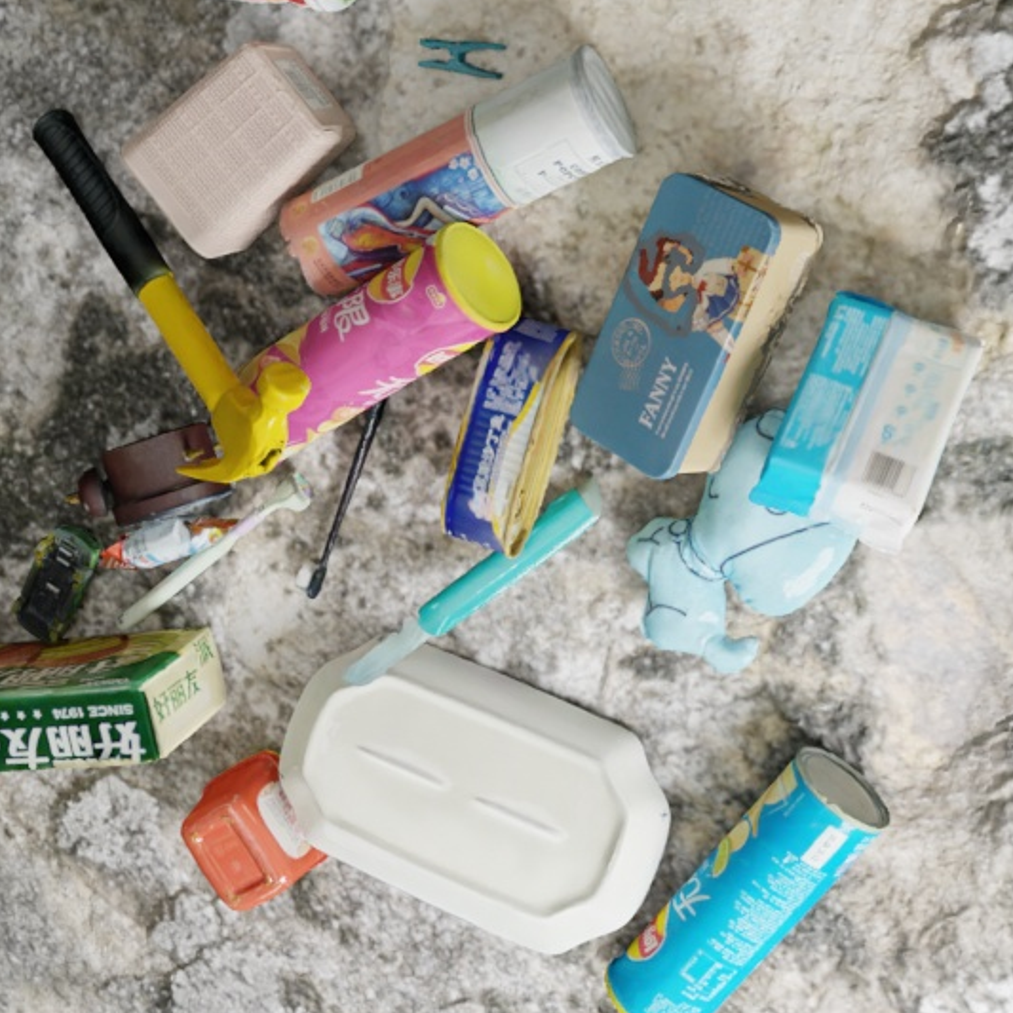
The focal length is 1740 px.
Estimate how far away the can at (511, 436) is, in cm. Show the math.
Opposite edges: (543, 321), (480, 544)
Actual size across the view ≈ 14.5 cm
Size in the image = √((543 - 480)² + (544 - 321)²) = 232 px
Distance = focal length · actual size / size in the image = 1740 · 14.5 / 232 = 108.8 cm
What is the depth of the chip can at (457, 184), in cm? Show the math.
Opposite edges: (296, 262), (620, 90)
Actual size across the view ≈ 22.4 cm
Size in the image = √((620 - 296)² + (262 - 90)²) = 367 px
Distance = focal length · actual size / size in the image = 1740 · 22.4 / 367 = 106.2 cm
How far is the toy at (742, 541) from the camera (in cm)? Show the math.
Opposite edges: (778, 410), (722, 672)
Actual size across the view ≈ 16.4 cm
Size in the image = √((778 - 722)² + (672 - 410)²) = 268 px
Distance = focal length · actual size / size in the image = 1740 · 16.4 / 268 = 106.5 cm
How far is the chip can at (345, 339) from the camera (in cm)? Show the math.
Opposite edges: (201, 469), (518, 280)
Actual size across the view ≈ 23.1 cm
Size in the image = √((518 - 201)² + (469 - 280)²) = 369 px
Distance = focal length · actual size / size in the image = 1740 · 23.1 / 369 = 108.9 cm
